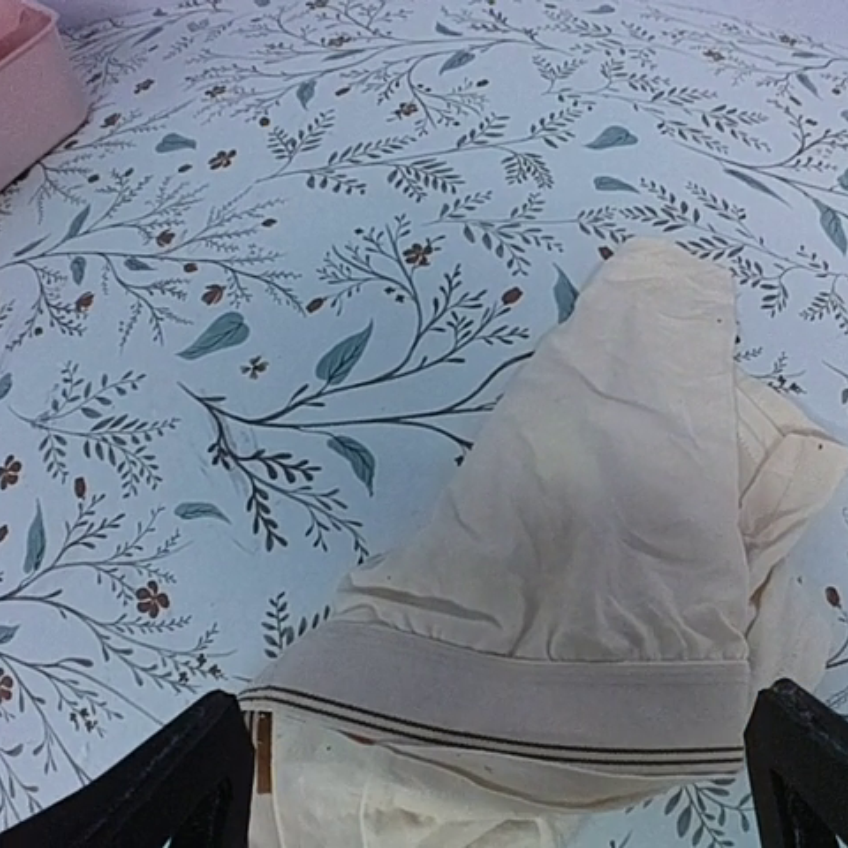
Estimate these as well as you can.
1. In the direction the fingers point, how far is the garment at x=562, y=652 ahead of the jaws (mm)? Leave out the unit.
64
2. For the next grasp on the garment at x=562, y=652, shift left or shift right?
right
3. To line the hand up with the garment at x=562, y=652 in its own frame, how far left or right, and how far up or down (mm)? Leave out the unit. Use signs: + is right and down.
(20, 51)
